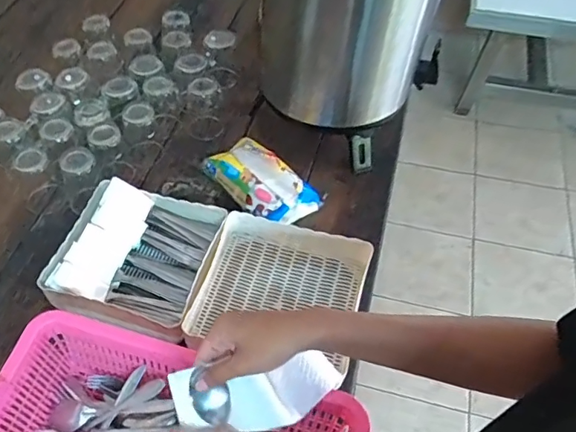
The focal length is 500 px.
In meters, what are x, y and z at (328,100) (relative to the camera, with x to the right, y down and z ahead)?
(0.055, -0.170, 0.796)

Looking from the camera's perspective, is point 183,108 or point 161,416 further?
point 183,108

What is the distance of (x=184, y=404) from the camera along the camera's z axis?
443 mm

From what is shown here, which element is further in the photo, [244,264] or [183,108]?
[183,108]

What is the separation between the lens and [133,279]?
682mm

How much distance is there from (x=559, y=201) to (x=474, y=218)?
28.7 cm

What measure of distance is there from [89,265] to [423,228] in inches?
50.47

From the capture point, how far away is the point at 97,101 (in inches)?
32.43

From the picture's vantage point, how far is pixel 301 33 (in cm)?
74.3

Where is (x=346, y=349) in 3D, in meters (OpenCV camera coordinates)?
(0.048, 0.115, 0.427)

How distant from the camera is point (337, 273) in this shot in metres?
0.742

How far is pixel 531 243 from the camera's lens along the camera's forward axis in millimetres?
1698

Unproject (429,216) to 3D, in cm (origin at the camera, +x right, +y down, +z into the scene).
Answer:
(45.3, 1.2, 175.0)

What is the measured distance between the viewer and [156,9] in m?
1.164

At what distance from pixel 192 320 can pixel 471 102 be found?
160.7 cm

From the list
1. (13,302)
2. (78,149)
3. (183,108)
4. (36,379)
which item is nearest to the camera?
(36,379)

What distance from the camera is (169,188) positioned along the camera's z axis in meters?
0.833

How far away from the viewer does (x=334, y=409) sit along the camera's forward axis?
1.662 feet

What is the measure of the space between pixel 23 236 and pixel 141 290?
9.42 inches

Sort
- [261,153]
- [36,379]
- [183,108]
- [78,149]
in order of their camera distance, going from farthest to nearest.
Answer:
[183,108]
[261,153]
[78,149]
[36,379]

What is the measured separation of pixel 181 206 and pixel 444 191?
1263 mm

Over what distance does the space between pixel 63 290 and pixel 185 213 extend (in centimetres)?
21.9

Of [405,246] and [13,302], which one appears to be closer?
[13,302]
